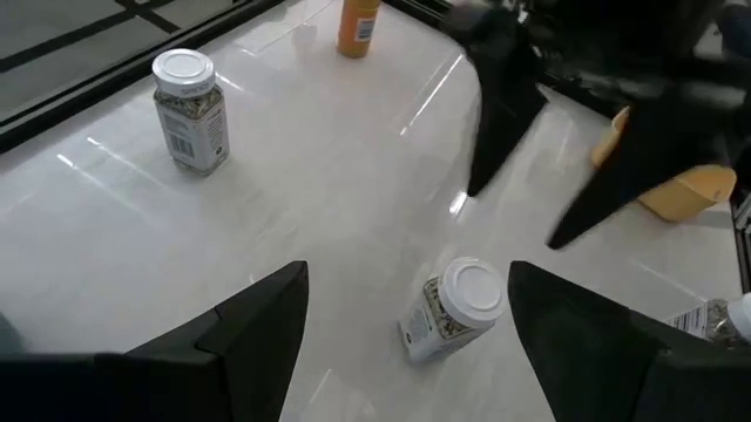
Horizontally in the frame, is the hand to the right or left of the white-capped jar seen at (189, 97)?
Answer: right
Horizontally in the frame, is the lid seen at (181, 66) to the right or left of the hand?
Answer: left
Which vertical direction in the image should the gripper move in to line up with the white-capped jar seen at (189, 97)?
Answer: up
